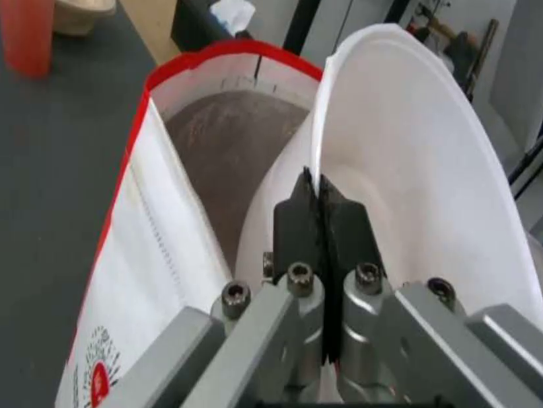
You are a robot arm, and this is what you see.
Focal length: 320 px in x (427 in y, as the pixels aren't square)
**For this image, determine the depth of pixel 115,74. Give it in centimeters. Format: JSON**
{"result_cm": 63.8}

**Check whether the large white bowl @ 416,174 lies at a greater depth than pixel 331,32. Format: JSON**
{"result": false}

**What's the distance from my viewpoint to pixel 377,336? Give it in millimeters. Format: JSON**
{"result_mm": 86}

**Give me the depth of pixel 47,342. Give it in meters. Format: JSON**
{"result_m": 0.342}

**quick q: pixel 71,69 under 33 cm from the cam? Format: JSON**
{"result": false}

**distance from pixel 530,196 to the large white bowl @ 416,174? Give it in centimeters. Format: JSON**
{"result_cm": 239.0}

